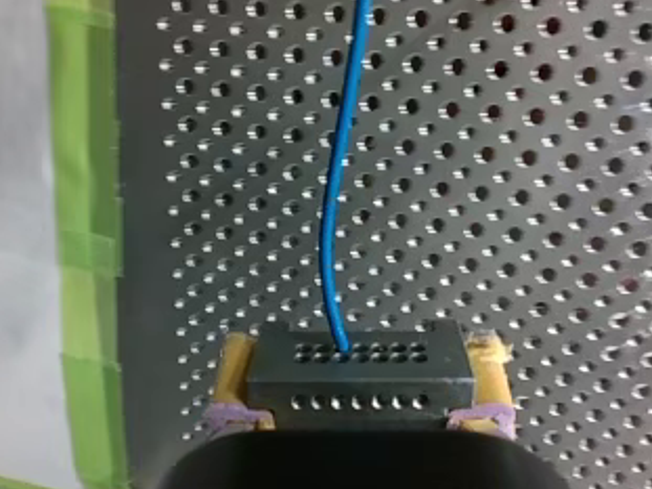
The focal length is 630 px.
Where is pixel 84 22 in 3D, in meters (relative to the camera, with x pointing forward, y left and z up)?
(0.340, 0.125, 0.116)

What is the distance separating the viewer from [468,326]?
344mm

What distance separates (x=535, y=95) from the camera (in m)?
0.294

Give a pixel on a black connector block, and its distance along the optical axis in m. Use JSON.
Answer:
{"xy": [353, 374], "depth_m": 0.109}

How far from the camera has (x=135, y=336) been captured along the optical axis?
0.406 m

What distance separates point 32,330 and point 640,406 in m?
0.378

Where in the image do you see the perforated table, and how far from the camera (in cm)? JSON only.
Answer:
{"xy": [588, 206], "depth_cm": 30.5}

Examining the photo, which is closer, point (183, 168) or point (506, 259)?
point (506, 259)

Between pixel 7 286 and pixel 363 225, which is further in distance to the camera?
pixel 7 286

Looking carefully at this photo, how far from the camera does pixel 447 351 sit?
0.113 m

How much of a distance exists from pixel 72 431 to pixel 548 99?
38.1cm

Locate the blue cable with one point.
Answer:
(332, 206)

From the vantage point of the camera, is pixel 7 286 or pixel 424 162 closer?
pixel 424 162

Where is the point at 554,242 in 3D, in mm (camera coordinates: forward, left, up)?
(318, -117, 1)

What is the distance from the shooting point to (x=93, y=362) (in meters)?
0.423

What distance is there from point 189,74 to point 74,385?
0.232 metres

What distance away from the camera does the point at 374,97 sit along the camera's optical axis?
318mm

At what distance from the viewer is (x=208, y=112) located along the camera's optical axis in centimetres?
34.0

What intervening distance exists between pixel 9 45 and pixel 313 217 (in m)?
0.193

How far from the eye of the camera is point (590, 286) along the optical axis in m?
0.320
